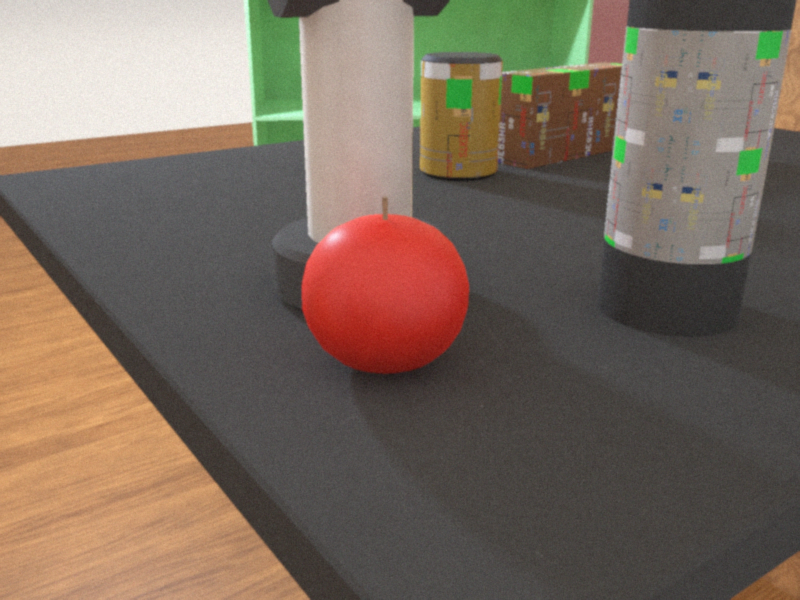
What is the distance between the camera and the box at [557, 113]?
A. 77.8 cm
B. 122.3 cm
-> A.
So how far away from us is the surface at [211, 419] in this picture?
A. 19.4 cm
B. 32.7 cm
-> B.
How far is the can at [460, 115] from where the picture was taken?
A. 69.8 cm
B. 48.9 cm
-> A.
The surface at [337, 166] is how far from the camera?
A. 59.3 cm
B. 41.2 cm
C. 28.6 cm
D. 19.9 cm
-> B.
